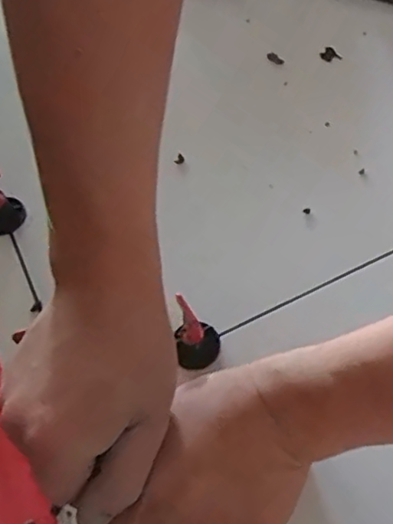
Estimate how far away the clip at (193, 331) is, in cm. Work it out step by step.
Endpoints: (179, 293), (191, 370)
Real size ≈ 4.6 cm
Apparent size = √((191 - 179)² + (370 - 293)²) = 78 px
Focal length ≈ 600 px
Depth = focal length × real size / apparent size = 600 × 4.6 / 78 = 35.4 cm
